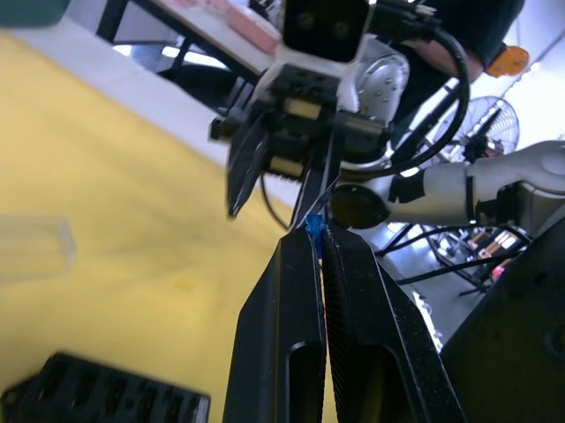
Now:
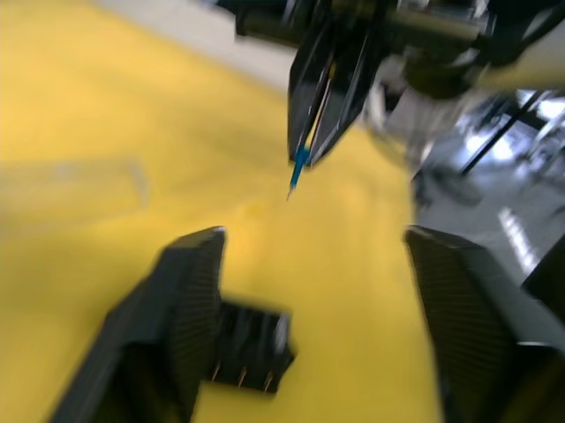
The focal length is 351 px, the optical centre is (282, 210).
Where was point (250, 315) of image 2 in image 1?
[170, 396]
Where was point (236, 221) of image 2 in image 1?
[164, 293]
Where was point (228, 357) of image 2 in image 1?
out of view
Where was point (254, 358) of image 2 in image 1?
out of view
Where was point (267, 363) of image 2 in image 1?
out of view
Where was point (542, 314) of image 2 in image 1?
on the gripper
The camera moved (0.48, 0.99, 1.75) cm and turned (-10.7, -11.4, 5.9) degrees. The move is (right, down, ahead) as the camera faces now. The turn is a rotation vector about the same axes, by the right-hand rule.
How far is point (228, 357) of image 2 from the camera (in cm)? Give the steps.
In image 1: out of view, so can't triangulate
Depth ≈ 17.6 cm
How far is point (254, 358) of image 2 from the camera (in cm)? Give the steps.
In image 1: out of view, so can't triangulate
Depth ≈ 18.1 cm
